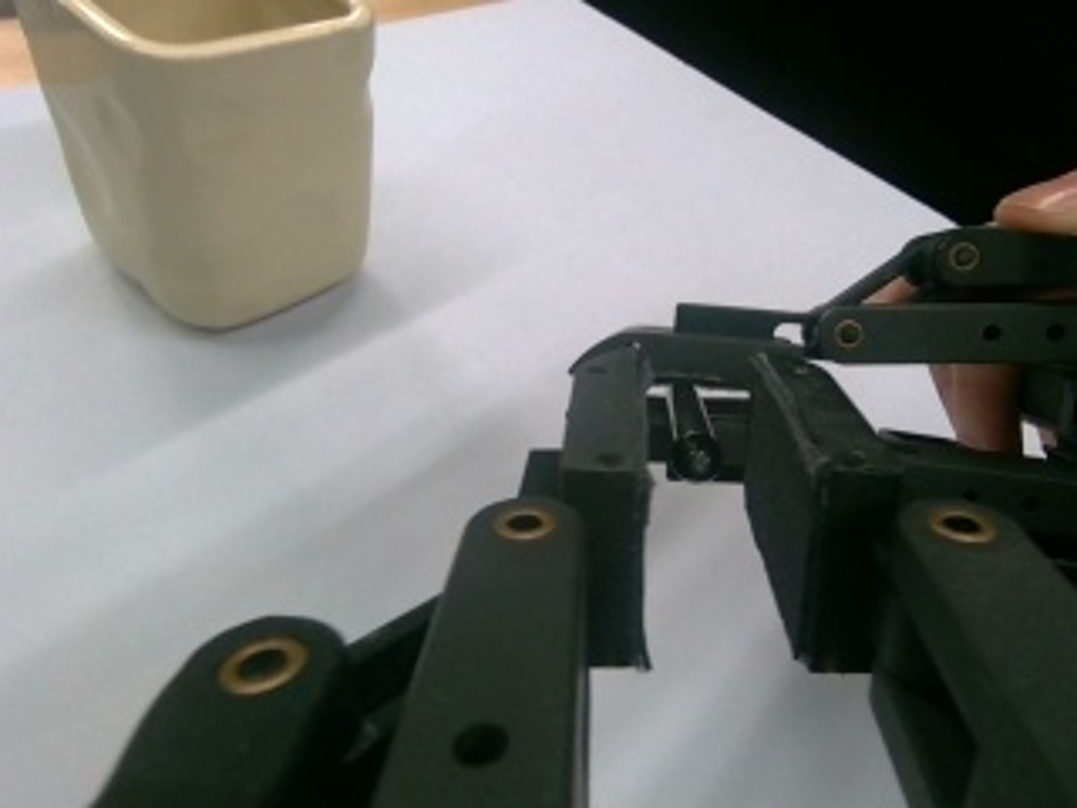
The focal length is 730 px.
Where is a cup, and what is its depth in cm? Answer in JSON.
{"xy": [203, 92], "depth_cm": 19.8}
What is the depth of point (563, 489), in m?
0.079
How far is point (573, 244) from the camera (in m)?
0.363
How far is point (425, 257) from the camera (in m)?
0.328
